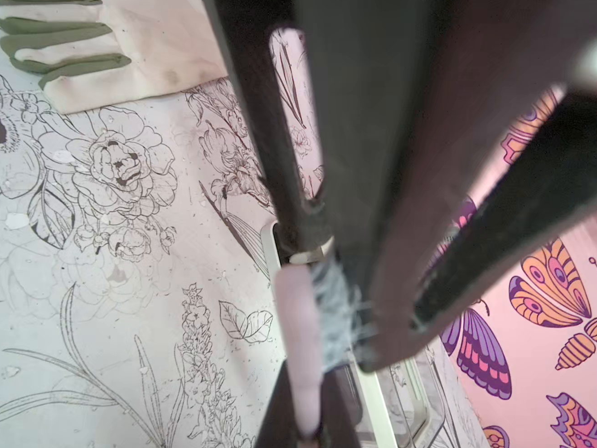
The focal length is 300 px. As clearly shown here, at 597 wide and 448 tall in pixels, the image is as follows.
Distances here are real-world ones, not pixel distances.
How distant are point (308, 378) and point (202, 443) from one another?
0.787 feet

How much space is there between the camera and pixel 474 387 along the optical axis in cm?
63.5

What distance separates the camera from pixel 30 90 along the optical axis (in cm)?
24.0

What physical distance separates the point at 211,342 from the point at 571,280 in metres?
0.569

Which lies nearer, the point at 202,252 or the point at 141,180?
the point at 141,180

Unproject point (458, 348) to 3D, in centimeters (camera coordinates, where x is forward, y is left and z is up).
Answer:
(63.4, -32.7, -23.5)

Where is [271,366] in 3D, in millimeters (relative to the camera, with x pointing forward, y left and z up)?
(317, 27, -131)

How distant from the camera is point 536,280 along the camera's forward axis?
526 mm

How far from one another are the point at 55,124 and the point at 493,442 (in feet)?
2.832

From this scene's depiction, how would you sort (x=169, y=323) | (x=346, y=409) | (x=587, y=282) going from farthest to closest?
1. (x=587, y=282)
2. (x=169, y=323)
3. (x=346, y=409)

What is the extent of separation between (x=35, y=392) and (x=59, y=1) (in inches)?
11.55

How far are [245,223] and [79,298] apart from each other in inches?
6.60

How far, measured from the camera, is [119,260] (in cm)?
24.9

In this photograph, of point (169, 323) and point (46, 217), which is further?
point (169, 323)

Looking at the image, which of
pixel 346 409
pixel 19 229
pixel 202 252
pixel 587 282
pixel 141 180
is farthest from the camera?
pixel 587 282

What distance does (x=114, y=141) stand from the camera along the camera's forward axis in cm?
27.5

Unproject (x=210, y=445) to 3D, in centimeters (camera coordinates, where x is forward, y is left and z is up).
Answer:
(25.4, 6.9, -16.1)

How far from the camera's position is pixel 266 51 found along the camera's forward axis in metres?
0.069

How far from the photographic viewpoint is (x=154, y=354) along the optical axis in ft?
0.807

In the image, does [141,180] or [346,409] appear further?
[141,180]

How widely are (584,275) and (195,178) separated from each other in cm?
60.5

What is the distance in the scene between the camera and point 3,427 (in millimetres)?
182

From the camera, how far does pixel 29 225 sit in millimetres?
216
